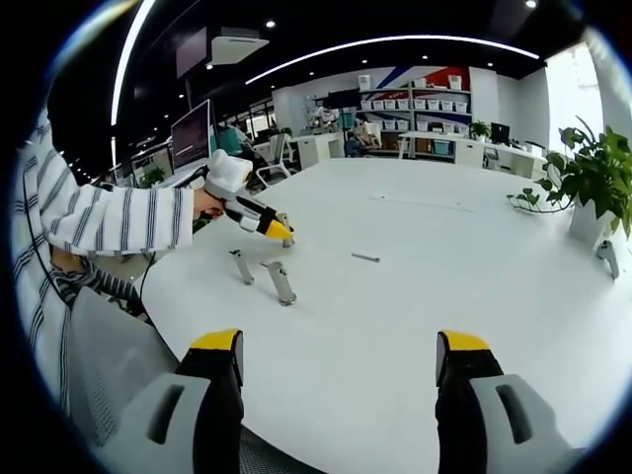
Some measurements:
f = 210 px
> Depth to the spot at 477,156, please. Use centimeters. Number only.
212.3
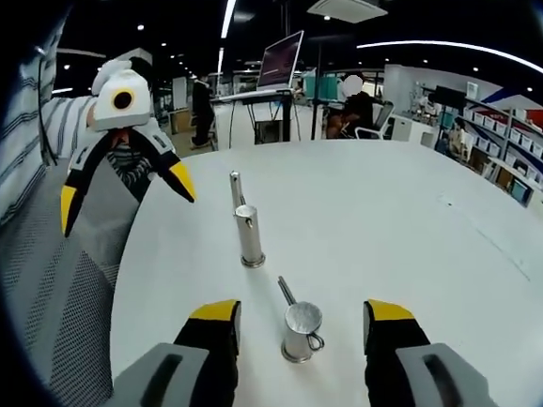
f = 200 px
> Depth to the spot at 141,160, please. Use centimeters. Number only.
76.5
